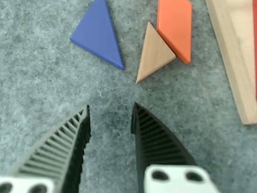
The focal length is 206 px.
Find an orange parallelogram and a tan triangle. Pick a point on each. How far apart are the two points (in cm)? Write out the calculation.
Orange parallelogram: at (175, 17), depth: about 16.1 cm
Tan triangle: at (154, 54), depth: about 15.3 cm
Difference across the image: about 3.4 cm
Depth difference = 16.1 - 15.3 = 0.8 cm
Distance = sqrt(difference across the image^2 + depth difference^2) = sqrt(3.4^2 + 0.8^2) = 3.5 cm
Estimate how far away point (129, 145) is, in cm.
15.1
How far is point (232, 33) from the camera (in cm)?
15.7
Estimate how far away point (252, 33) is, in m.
0.163
